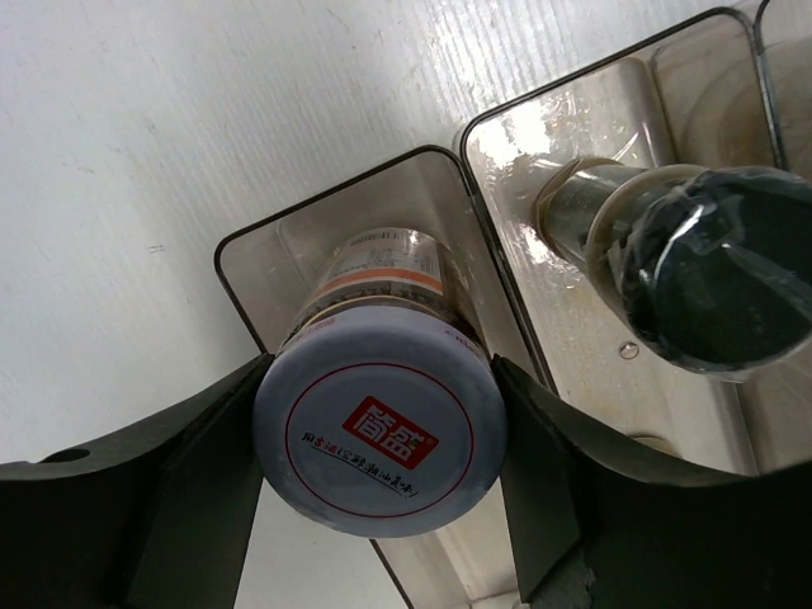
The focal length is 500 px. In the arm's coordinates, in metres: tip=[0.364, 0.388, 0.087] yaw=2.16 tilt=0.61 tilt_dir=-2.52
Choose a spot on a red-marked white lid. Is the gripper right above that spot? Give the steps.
Red-marked white lid: at (378, 434)
Where the gripper would land: (385, 367)
Offset right in the picture ≈ 0.001 m
Offset up in the picture ≈ -0.002 m
Picture right, in the arm's axes = (cos(yaw), sin(yaw)) = (cos(2.16), sin(2.16)) = (-0.556, 0.831)
Picture up, in the arm's axes = (-sin(yaw), cos(yaw)) = (-0.831, -0.556)
Move = offset right * picture right + offset up * picture up = 0.001 * (-0.556, 0.831) + (-0.002) * (-0.831, -0.556) = (0.001, 0.002) m
Target = tip + move = (0.364, 0.388) + (0.001, 0.002) = (0.365, 0.390) m
Length of the move = sqrt(0.001^2 + 0.002^2) = 0.002 m
Lined up (within 0.02 m)? 0.002 < 0.02, so yes
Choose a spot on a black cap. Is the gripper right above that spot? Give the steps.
Black cap: at (717, 267)
Where the gripper would land: (385, 367)
Offset right in the picture ≈ 0.066 m
Offset up in the picture ≈ 0.040 m
Picture right, in the arm's axes = (cos(yaw), sin(yaw)) = (cos(2.16), sin(2.16)) = (-0.556, 0.831)
Picture up, in the arm's axes = (-sin(yaw), cos(yaw)) = (-0.831, -0.556)
Move = offset right * picture right + offset up * picture up = 0.066 * (-0.556, 0.831) + 0.040 * (-0.831, -0.556) = (-0.070, 0.033) m
Target = tip + move = (0.364, 0.388) + (-0.070, 0.033) = (0.294, 0.421) m
Length of the move = sqrt((-0.070)^2 + 0.033^2) = 0.077 m
Lined up (within 0.02 m)? 0.077 >= 0.02, so no
